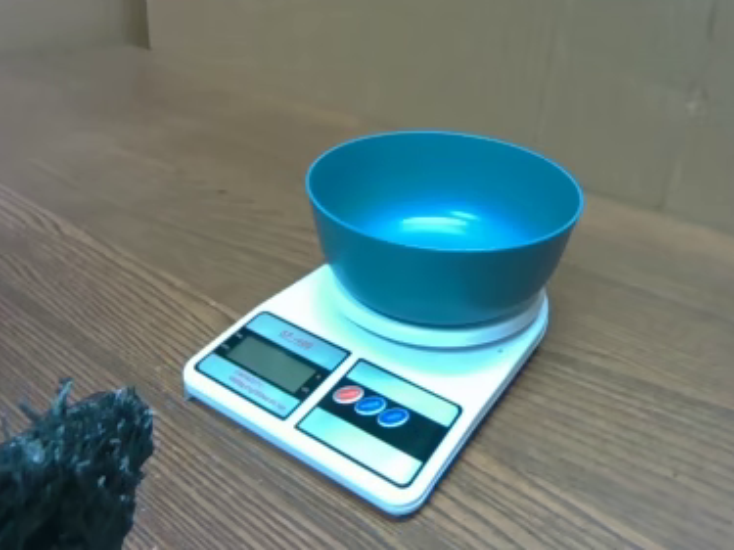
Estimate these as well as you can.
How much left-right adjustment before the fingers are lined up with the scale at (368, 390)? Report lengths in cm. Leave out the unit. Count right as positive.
-5.0
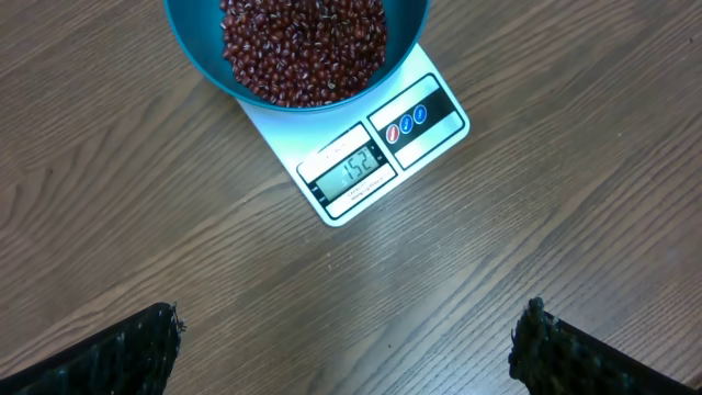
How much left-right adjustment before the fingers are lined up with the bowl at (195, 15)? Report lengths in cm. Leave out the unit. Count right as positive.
-10.9
